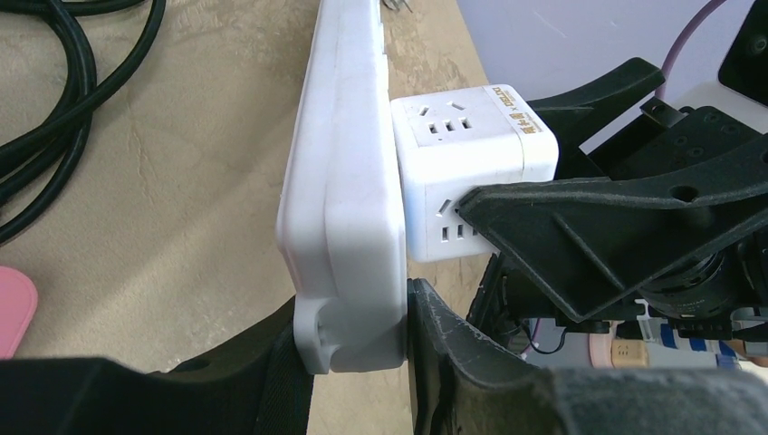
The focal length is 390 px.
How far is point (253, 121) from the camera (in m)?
0.261
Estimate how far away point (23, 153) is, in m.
0.159
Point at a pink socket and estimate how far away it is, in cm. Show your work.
Pixel: (23, 294)
Opposite edges: (18, 272), (18, 344)
Apparent size = 344 − 272 = 72 px
Real size ≈ 2.6 cm
Depth = focal length × real size ÷ apparent size = 390 × 2.6 ÷ 72 = 14.1 cm
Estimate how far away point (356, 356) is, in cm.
11.7
